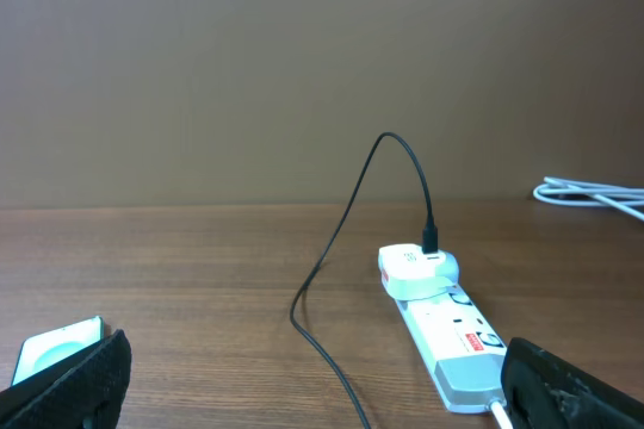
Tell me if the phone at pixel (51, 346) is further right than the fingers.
Nope.

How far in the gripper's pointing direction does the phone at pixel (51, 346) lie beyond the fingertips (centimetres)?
19.8 cm or so.

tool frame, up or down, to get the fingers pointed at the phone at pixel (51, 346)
Shift down.

